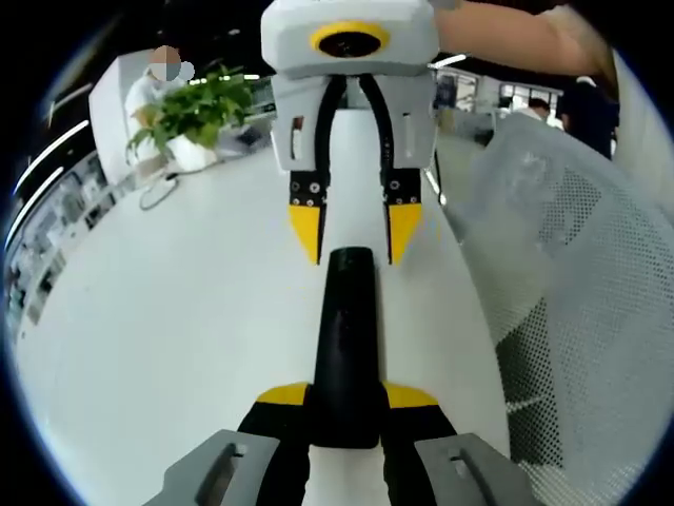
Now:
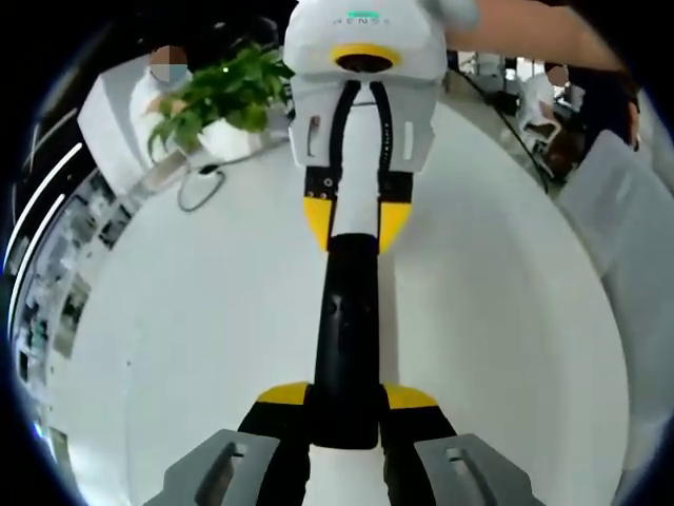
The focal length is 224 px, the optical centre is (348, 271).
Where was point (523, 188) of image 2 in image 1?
hidden
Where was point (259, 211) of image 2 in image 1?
[181, 214]
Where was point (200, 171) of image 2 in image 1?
[166, 177]
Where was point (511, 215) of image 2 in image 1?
[365, 220]
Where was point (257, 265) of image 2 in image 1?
[159, 250]
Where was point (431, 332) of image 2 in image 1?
[219, 306]
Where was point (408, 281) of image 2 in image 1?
[227, 268]
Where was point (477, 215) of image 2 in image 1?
hidden
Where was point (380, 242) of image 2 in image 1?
moved
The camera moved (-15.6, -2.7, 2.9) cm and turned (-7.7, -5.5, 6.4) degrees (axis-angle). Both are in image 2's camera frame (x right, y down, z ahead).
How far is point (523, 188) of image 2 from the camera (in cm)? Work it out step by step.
Match in image 1: hidden, so can't triangulate
Estimated depth ≈ 22.9 cm
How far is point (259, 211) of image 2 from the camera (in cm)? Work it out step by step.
Match in image 1: (181, 214)
Lens distortion: too large to triangulate
Estimated depth ≈ 29.6 cm
